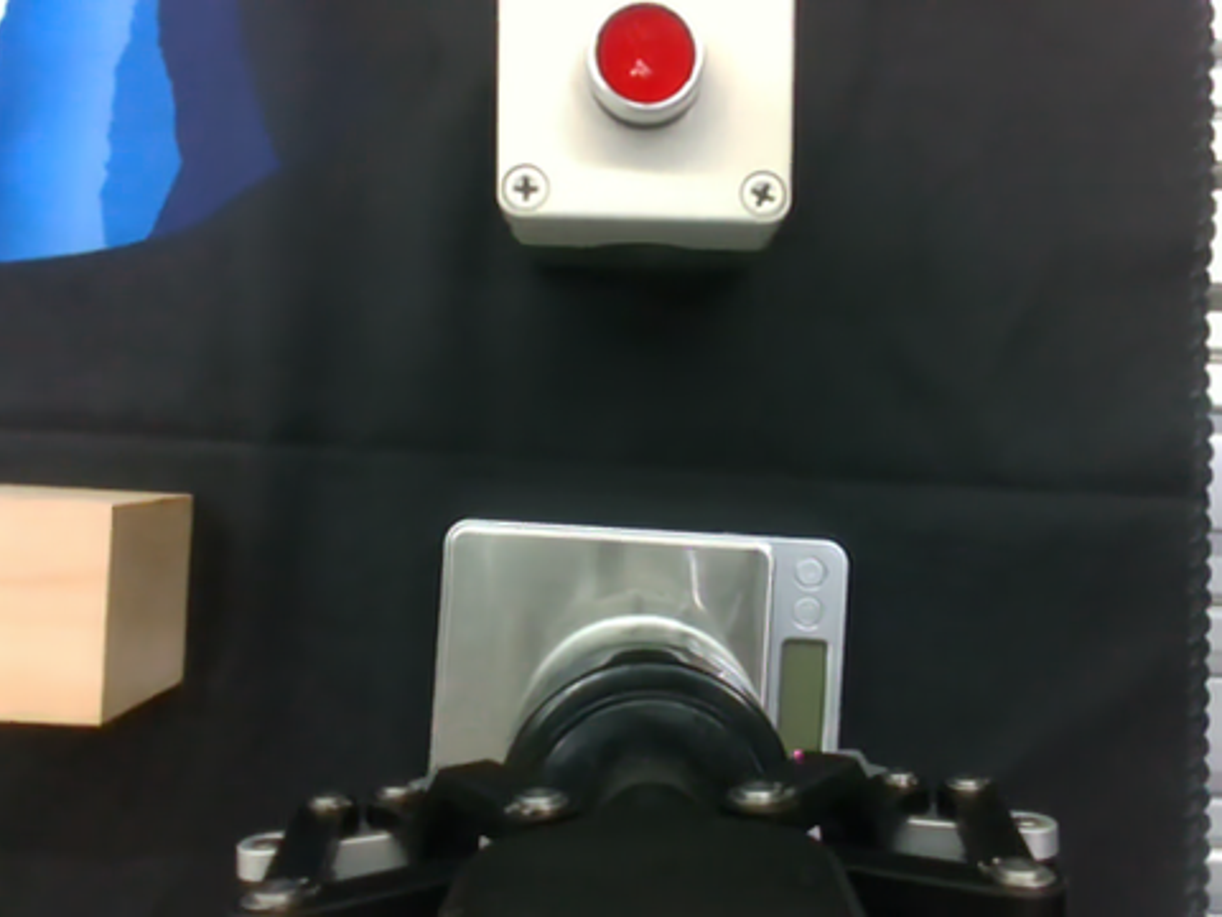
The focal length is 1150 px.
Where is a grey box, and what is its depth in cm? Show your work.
Pixel: (642, 149)
Edges: (497, 126), (793, 126)
Size in pixels = 793 - 497 = 296 px
Actual size ~ 7.4 cm
Distance from the camera = focal length * actual size / size in pixels = 1150 * 7.4 / 296 = 28.8 cm
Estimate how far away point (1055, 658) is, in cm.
37.8
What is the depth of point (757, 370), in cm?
37.5
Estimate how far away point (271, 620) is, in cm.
36.7
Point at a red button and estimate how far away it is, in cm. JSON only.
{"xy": [642, 47], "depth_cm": 27.7}
